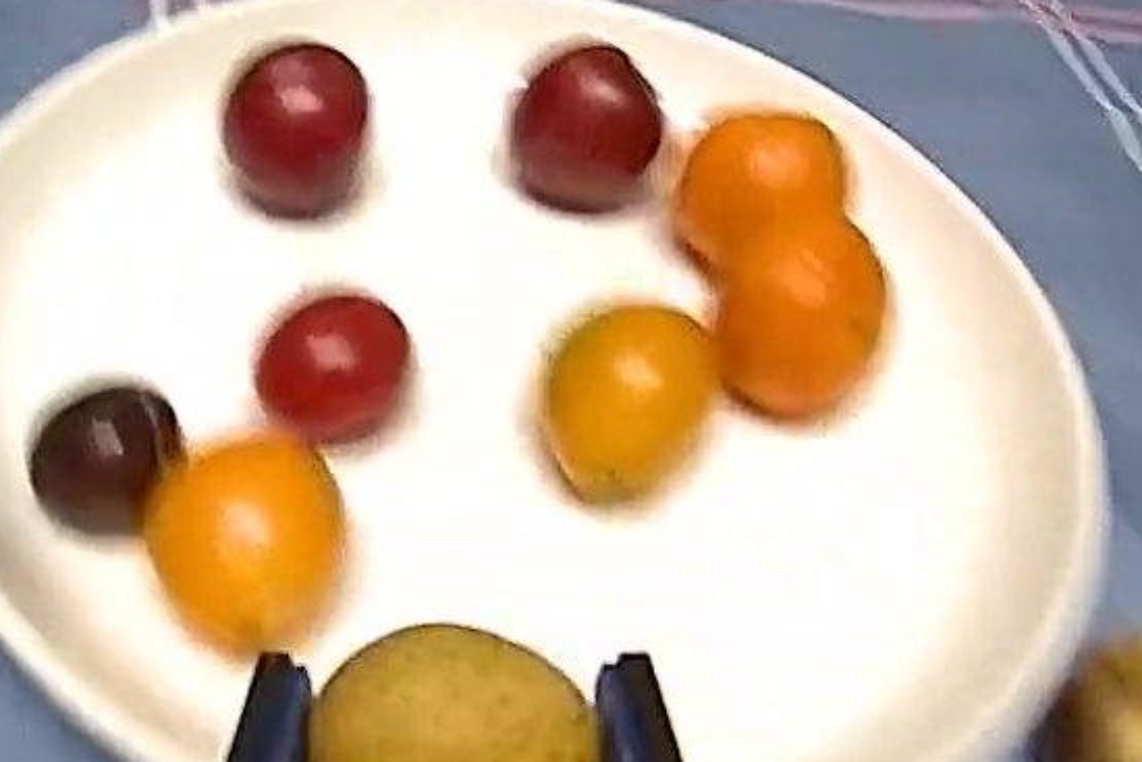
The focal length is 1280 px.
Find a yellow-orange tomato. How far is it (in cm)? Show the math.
Pixel: (243, 530)
Endpoints: (159, 576), (342, 515)
Apparent span = √((342 - 159)² + (576 - 515)²) = 193 px
Real span ≈ 3.3 cm
Depth = focal length × real span / apparent span = 1280 × 3.3 / 193 = 21.9 cm
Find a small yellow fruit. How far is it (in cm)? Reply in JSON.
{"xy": [451, 754], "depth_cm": 10.6}
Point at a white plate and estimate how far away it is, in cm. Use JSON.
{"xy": [856, 605], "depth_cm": 25.2}
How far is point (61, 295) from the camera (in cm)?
27.5
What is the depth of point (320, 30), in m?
0.34
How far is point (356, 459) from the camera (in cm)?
26.3
